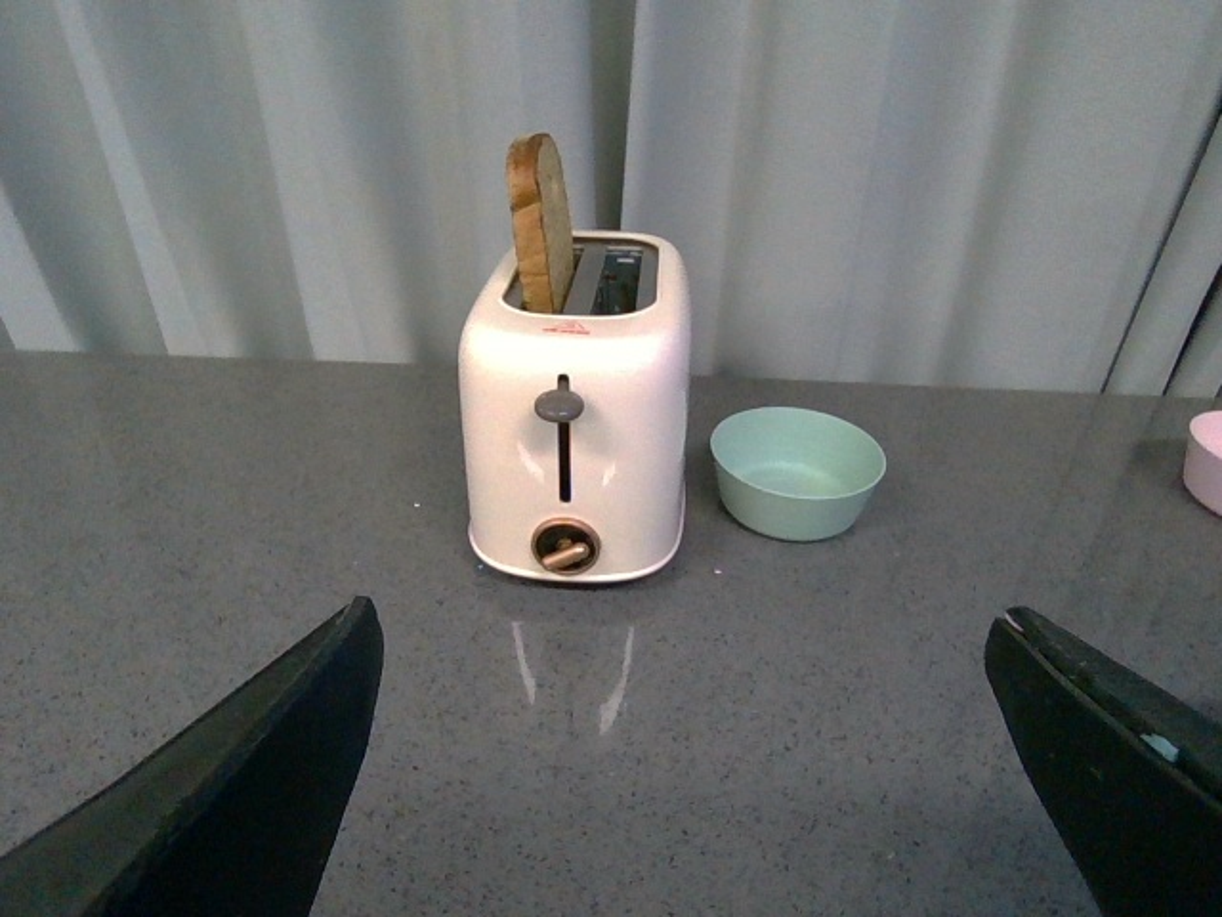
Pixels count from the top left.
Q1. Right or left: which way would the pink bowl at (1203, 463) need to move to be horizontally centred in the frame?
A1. left

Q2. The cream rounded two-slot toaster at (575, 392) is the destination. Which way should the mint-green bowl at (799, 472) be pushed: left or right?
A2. left

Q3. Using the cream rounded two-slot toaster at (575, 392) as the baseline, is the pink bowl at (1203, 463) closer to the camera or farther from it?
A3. farther

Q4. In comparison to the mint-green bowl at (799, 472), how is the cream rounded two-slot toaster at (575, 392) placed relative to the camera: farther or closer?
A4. closer

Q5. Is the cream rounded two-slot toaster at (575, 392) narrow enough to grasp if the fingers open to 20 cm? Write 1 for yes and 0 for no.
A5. 1

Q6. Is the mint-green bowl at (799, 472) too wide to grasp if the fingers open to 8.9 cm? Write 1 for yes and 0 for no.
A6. 1

